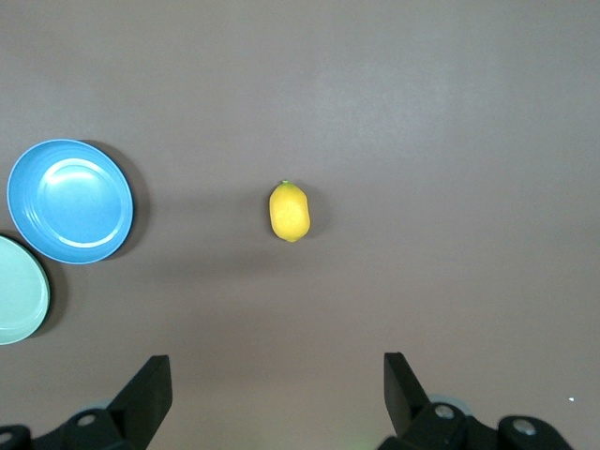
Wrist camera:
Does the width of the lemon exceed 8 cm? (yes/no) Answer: no
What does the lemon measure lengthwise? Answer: 9.5 cm
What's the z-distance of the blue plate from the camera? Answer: 57.7 cm
